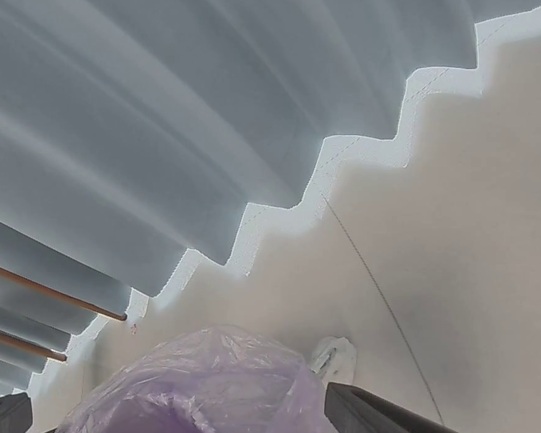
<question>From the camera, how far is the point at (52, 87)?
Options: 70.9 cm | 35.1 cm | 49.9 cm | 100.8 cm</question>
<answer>35.1 cm</answer>
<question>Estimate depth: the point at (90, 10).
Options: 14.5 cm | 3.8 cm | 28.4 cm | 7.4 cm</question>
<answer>28.4 cm</answer>
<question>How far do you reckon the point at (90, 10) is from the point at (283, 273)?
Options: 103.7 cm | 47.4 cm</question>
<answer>47.4 cm</answer>
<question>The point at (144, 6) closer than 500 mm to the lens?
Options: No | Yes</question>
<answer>Yes</answer>
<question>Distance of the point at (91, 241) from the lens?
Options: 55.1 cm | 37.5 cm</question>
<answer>55.1 cm</answer>
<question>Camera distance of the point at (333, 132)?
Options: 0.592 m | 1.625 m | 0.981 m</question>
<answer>0.592 m</answer>
